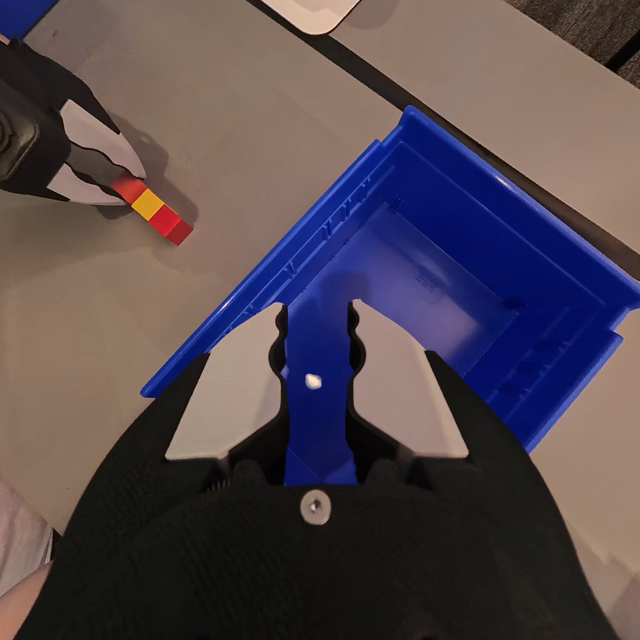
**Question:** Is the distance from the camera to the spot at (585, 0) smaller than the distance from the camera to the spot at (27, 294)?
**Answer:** No.

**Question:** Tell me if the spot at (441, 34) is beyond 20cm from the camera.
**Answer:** Yes.

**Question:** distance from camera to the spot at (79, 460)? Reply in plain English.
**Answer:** The depth at the spot at (79, 460) is 28.0cm.

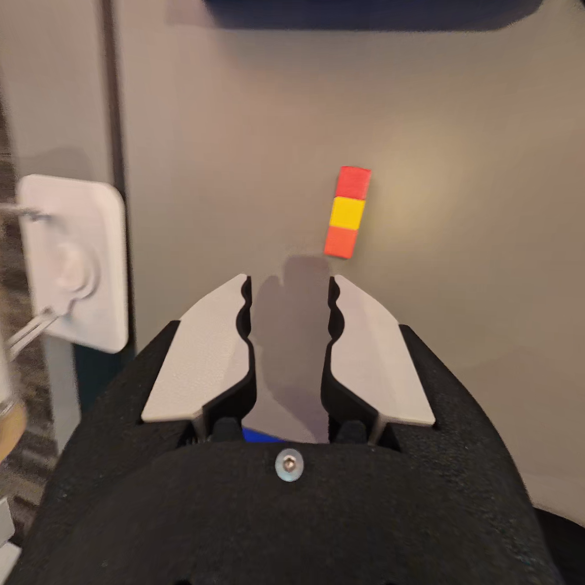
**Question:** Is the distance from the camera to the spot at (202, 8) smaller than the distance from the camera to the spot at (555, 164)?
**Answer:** No.

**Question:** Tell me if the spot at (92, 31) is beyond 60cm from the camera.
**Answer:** No.

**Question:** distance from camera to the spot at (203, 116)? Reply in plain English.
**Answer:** The depth at the spot at (203, 116) is 25.2cm.

